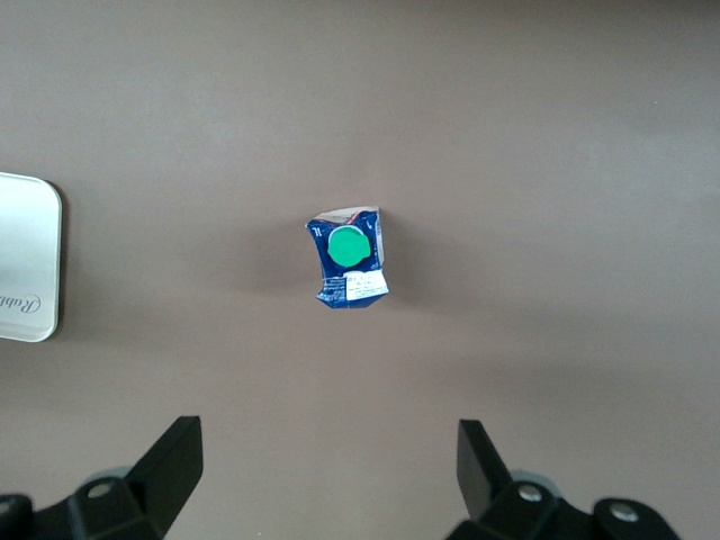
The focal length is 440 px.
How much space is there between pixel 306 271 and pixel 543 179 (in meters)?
0.32

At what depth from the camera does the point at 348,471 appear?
1.996 ft

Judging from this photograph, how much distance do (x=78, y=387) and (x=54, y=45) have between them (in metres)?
0.45

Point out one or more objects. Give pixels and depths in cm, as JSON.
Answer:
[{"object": "milk", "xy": [349, 258], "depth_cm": 35.6}]

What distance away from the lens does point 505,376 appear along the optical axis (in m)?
0.57

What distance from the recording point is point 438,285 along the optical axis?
0.56 m

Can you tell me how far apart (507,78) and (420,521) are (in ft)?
1.97

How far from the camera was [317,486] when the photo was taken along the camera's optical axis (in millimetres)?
614

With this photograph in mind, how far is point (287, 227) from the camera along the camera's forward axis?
0.56 m

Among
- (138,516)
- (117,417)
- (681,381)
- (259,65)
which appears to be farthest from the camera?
(117,417)

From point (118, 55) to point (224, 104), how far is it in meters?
0.14

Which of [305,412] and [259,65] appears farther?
[305,412]

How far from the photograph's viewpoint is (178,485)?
131 mm

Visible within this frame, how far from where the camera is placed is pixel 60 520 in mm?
101

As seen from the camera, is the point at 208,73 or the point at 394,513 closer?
the point at 208,73

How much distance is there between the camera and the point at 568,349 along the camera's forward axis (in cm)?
56.5

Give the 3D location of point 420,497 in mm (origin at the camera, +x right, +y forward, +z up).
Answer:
(81, 610, -319)

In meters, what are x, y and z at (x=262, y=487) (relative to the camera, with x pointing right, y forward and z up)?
(-0.143, 0.619, -0.309)
